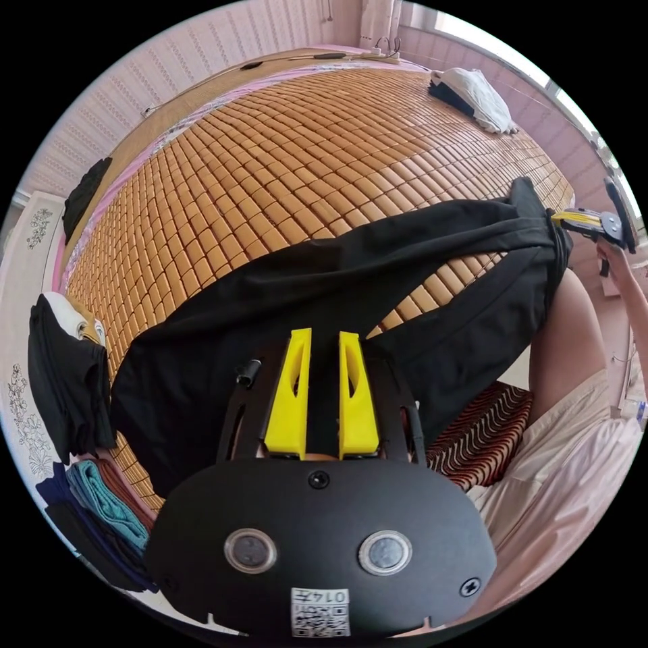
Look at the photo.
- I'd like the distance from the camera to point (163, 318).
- ~186 mm
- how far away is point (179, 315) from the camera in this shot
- ~179 mm
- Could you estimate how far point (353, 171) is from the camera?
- ~190 mm
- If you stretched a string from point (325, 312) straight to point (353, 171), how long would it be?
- ~190 mm
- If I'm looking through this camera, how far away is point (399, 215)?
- ~177 mm
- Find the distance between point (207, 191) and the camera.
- ~197 mm
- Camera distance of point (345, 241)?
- ~175 mm
